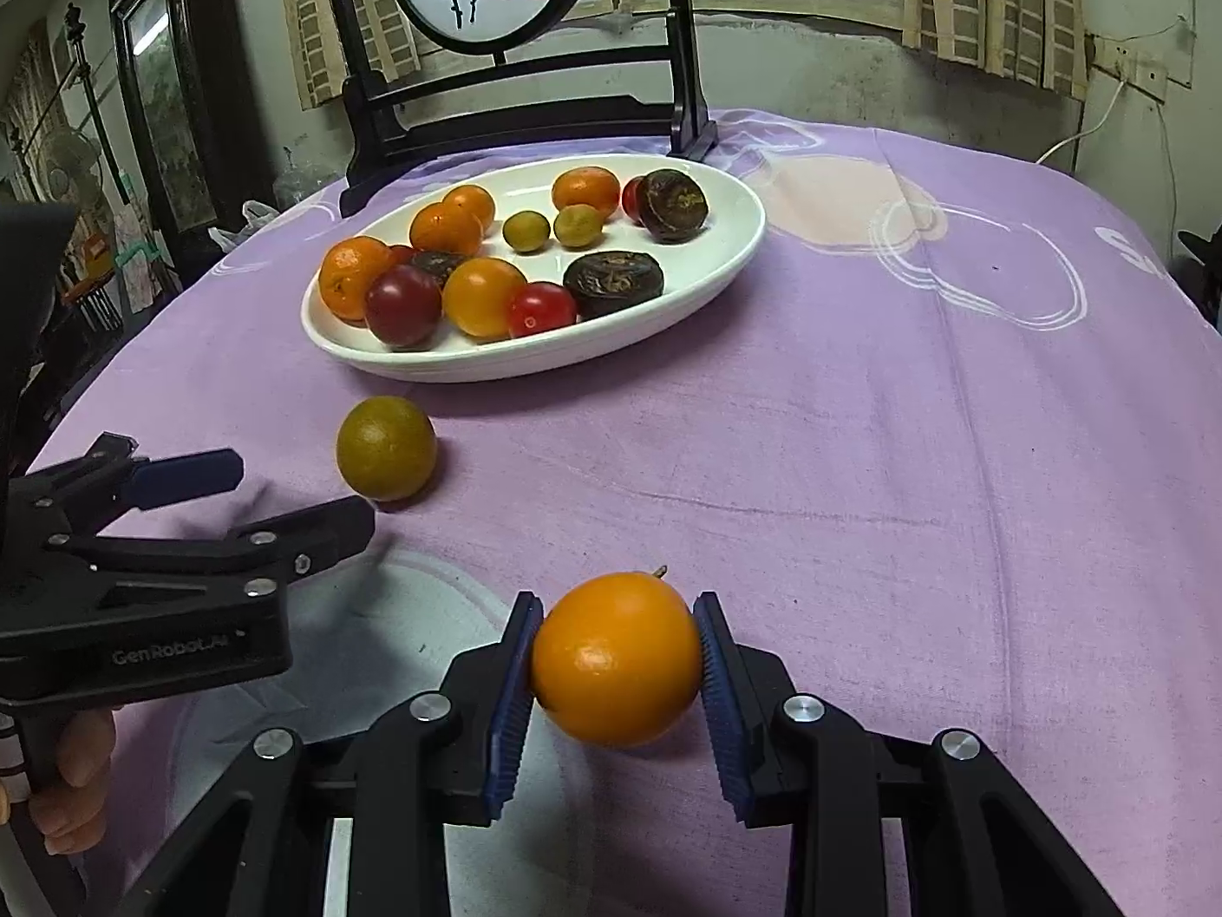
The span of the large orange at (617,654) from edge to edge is 0.033 metres.
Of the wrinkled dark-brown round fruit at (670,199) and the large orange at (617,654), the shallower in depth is the large orange.
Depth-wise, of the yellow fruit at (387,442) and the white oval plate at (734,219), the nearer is the yellow fruit.
